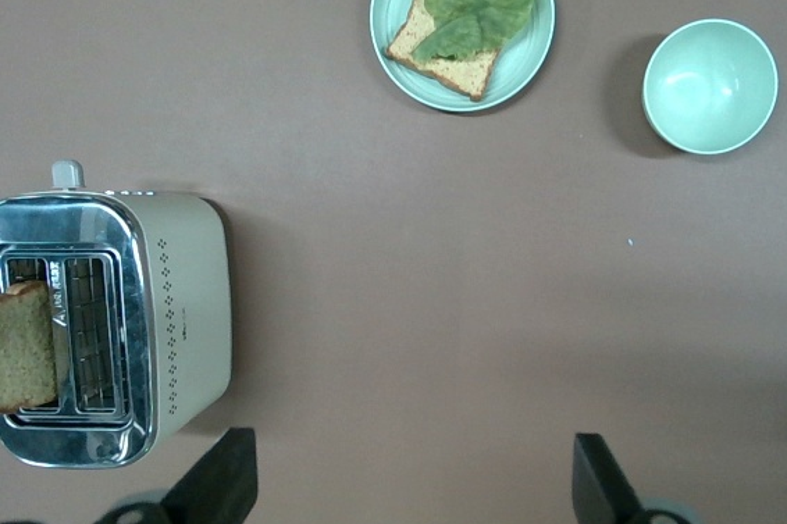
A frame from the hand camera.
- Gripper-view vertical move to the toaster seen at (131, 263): up
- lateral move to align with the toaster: left by 0.26 m
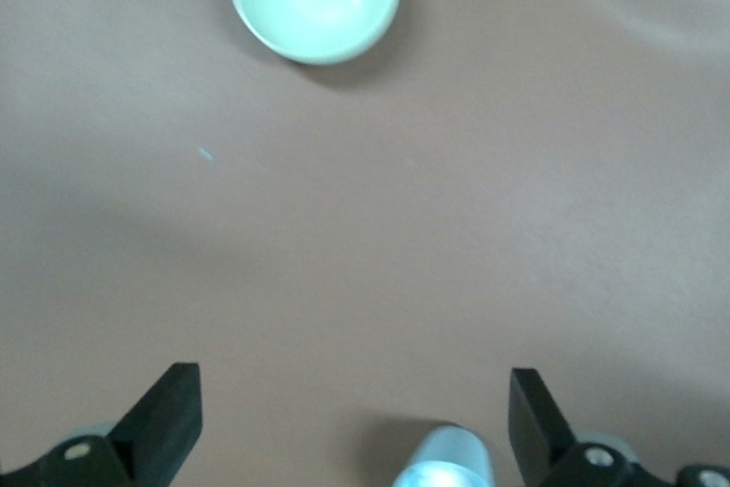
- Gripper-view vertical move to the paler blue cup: down
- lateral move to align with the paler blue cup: right by 0.06 m
